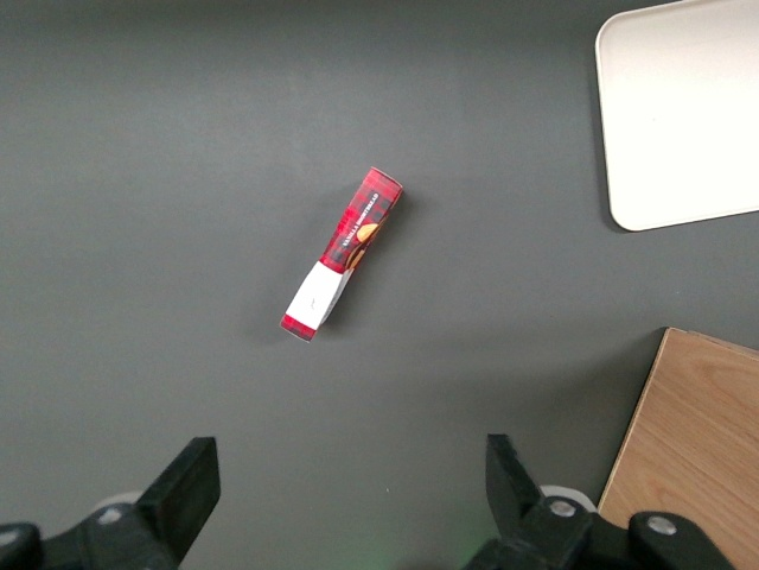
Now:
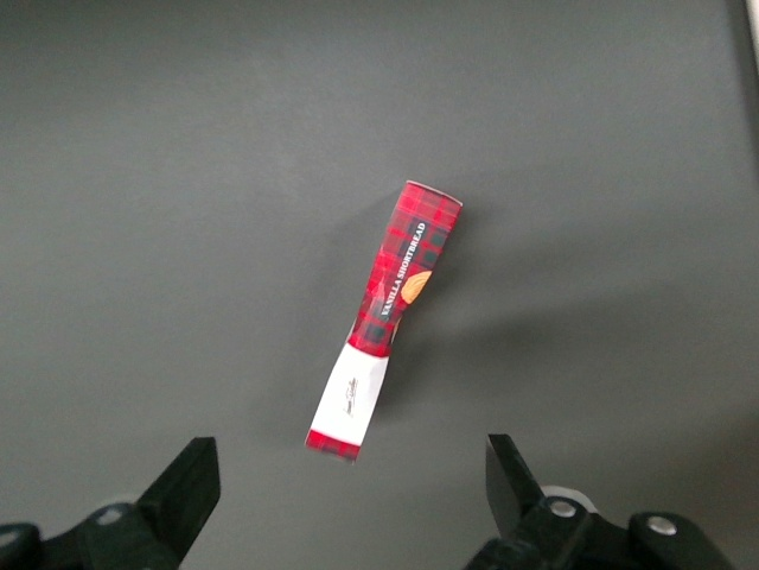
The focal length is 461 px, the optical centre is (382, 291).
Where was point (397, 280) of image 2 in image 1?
[356, 226]
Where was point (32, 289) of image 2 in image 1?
[104, 200]
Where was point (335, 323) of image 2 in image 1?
[311, 259]
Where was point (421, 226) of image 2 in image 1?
[375, 195]
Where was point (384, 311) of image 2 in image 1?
[345, 243]
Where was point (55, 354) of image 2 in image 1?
[110, 250]
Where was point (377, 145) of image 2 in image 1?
[360, 146]
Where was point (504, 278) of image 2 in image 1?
[430, 249]
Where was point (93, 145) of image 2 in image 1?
[170, 110]
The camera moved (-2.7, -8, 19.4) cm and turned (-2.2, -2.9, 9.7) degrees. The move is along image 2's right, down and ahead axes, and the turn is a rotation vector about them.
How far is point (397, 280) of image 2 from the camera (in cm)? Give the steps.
In image 1: (356, 226)
Lens distortion: small
Without the rotation = (356, 226) rotated by (2.2, 2.9, -9.7) degrees = (367, 211)
Parallax in y = 211 - 280 = -69 px
Pixels from centre = 211 - 291 = -80 px
Depth = (focal length * move down - pixels from centre * move ahead) / parallax = (461 * (-8) - (-80) * 19.4) / (-69) = (-3688 - (-1552)) / (-69) = -2136 / (-69) = 31.0 cm
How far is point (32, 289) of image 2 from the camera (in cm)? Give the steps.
In image 1: (104, 200)
Lens distortion: small
Without the rotation = (104, 200) rotated by (2.2, 2.9, -9.7) degrees = (121, 230)
Parallax in x = 121 - 32 = 89 px
Pixels from centre = 121 - 382 = -261 px
Depth = (focal length * move right - pixels from centre * move ahead) / parallax = (461 * (-2.7) - (-261) * 19.4) / 89 = (-1244.7 - (-5063.4)) / 89 = 3818.7 / 89 = 42.9 cm
